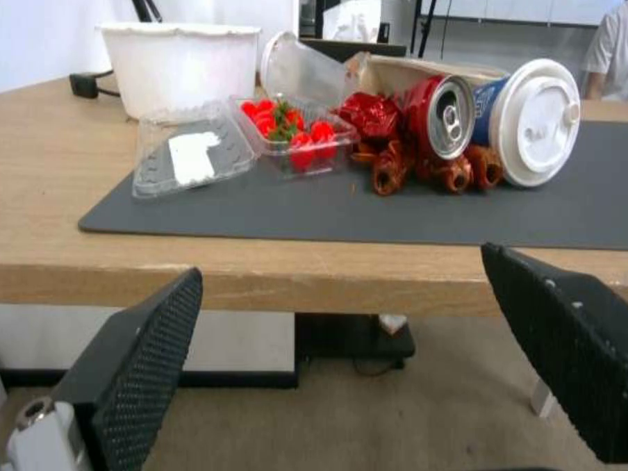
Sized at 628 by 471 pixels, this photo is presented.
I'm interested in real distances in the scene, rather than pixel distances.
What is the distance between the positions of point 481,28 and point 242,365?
2776 millimetres

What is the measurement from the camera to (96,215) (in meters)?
0.24

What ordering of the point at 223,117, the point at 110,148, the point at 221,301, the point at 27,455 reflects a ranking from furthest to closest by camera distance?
the point at 223,117 → the point at 110,148 → the point at 221,301 → the point at 27,455

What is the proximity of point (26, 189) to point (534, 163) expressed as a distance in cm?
44.7

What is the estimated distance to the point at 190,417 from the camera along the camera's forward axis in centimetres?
100.1

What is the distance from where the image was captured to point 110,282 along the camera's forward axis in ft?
0.65

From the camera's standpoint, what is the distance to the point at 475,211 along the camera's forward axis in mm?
277

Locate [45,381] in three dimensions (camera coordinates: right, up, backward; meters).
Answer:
(-0.852, -0.346, -1.042)

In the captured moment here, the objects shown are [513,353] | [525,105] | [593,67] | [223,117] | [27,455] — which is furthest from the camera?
[593,67]

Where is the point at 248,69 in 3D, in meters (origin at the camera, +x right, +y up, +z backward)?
(-0.092, 0.174, -0.469)

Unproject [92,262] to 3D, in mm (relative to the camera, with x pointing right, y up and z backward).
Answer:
(-134, -12, -199)

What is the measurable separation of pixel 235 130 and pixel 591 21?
3140 mm

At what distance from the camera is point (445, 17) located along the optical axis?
92.72 inches

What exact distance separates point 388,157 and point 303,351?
2.998 feet

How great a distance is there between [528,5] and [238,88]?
2710 millimetres

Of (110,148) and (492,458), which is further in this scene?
(492,458)

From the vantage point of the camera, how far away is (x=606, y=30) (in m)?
1.69

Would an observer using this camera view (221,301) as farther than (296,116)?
No

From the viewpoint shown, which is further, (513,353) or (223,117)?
(513,353)

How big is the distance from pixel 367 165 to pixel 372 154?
0.02 meters

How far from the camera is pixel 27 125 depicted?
42.1 cm

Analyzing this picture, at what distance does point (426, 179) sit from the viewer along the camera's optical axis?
0.33 meters

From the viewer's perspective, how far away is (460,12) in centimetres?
233.9
